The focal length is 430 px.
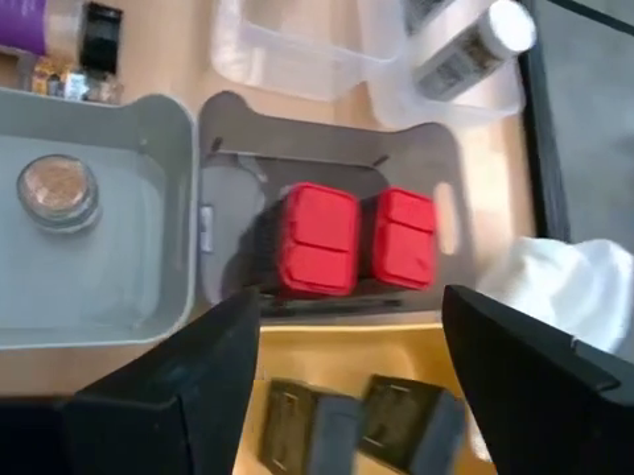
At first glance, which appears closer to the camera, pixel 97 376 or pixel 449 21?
pixel 97 376

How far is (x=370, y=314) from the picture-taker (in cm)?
27.6

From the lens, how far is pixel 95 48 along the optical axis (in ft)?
0.909

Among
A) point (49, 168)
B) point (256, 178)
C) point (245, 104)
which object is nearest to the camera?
point (49, 168)

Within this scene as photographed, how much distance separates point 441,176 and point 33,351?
1.021ft

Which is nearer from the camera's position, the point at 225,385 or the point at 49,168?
the point at 225,385

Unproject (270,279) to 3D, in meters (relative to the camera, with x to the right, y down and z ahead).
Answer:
(-0.030, 0.027, 0.277)

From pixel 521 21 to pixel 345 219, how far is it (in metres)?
0.239

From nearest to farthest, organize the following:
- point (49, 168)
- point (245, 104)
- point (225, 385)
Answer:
point (225, 385), point (49, 168), point (245, 104)

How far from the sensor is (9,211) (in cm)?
26.8

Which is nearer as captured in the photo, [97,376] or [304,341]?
[97,376]

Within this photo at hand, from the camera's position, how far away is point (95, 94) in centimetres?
27.3

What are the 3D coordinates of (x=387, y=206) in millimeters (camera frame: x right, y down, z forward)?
(47, -21, 290)

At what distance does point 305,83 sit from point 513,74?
197 mm

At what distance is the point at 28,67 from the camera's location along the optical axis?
0.263 metres

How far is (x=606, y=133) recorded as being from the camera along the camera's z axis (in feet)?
6.105

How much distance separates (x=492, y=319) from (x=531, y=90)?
0.497 m

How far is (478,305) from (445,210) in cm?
25.7

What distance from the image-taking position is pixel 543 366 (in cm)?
6.8

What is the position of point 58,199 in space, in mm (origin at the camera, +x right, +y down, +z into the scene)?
(-141, -20, 228)

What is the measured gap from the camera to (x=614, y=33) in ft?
6.876

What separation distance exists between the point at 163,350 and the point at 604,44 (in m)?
2.566

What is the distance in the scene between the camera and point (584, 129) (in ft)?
5.910
